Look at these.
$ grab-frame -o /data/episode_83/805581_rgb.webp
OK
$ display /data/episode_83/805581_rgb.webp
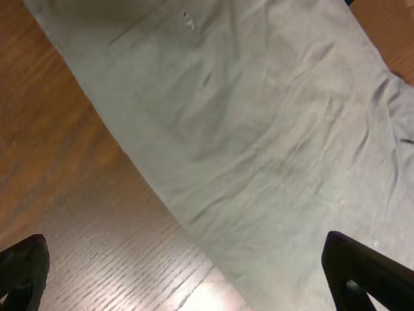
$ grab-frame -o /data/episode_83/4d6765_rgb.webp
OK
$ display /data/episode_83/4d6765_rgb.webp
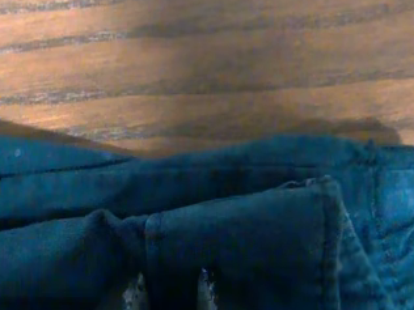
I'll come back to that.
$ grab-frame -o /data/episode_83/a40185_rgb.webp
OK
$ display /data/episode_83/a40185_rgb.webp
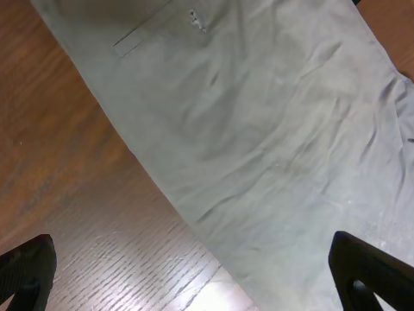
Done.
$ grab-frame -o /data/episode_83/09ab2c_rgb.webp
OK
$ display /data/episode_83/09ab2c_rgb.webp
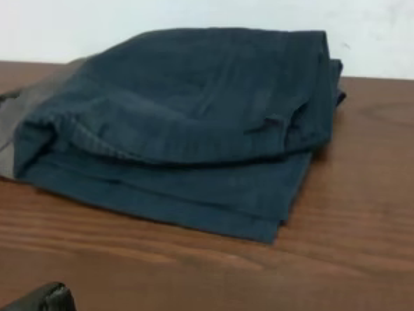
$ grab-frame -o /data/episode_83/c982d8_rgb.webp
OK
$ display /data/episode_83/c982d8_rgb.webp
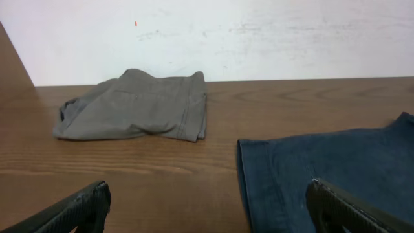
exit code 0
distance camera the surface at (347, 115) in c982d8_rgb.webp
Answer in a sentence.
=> The photo places the surface at (347, 115) in c982d8_rgb.webp at a depth of 43.6cm.
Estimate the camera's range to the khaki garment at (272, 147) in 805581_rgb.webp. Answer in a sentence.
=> The photo places the khaki garment at (272, 147) in 805581_rgb.webp at a depth of 27.6cm.
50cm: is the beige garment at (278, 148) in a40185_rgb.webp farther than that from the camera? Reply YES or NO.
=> NO.
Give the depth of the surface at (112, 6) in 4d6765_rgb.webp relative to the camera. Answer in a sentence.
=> The surface at (112, 6) in 4d6765_rgb.webp is at a depth of 12.1cm.
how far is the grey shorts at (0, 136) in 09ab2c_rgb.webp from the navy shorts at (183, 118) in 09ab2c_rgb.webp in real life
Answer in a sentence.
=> The real-world distance between the navy shorts at (183, 118) in 09ab2c_rgb.webp and the grey shorts at (0, 136) in 09ab2c_rgb.webp is approximately 16.8cm.
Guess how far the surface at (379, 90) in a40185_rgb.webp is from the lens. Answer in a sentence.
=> The surface at (379, 90) in a40185_rgb.webp is at a depth of 30.5cm.
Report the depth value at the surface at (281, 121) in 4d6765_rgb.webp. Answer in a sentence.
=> Judging by eye, the surface at (281, 121) in 4d6765_rgb.webp is 11.8cm from the camera.
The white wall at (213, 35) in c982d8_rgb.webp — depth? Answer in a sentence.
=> The white wall at (213, 35) in c982d8_rgb.webp lies at roughly 53.0cm from the camera.
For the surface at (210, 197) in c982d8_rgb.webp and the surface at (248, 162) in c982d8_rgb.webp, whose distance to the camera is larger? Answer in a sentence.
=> Comparing how far the surface at (210, 197) in c982d8_rgb.webp and the surface at (248, 162) in c982d8_rgb.webp are from the camera, the farther is the surface at (248, 162) in c982d8_rgb.webp.
